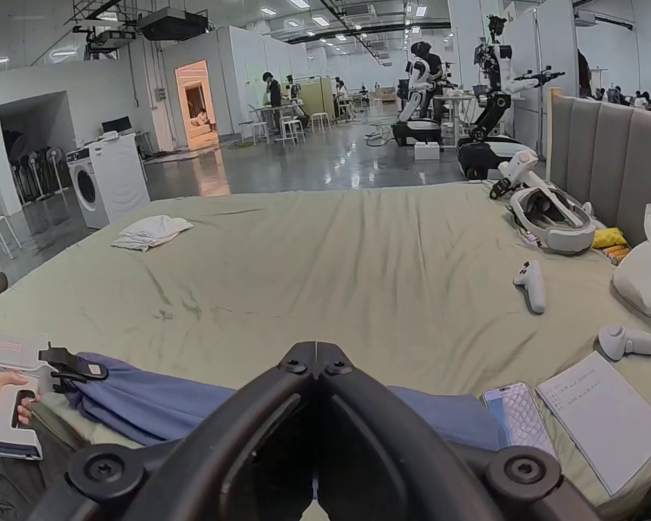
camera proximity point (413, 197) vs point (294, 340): Point (294, 340).
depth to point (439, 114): 3.756 m.
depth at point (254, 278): 0.708 m.
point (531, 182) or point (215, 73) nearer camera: Point (531, 182).
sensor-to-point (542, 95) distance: 2.500 m.
